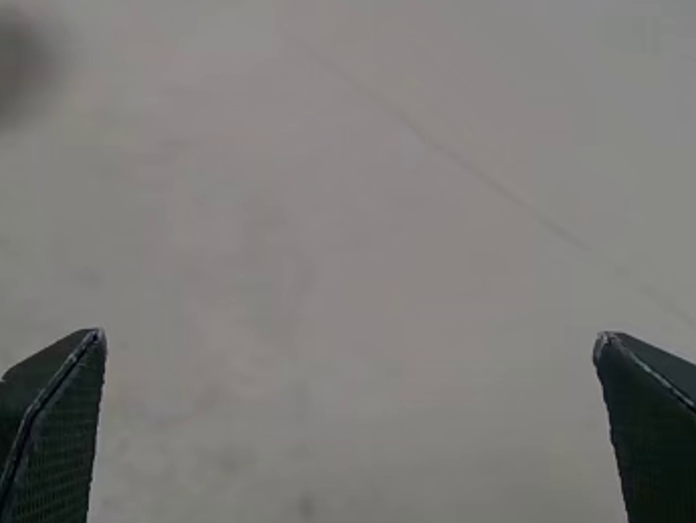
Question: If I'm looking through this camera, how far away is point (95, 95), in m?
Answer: The camera is 0.255 metres from point (95, 95).

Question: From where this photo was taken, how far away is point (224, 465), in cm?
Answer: 17.9 centimetres or so.

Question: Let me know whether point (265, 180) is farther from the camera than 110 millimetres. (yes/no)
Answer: Yes.

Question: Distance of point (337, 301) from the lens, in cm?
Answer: The depth is 21.8 centimetres.

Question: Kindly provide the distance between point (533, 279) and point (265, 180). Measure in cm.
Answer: I'd say 8.4 centimetres.

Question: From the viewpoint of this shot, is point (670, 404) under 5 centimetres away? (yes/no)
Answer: No.

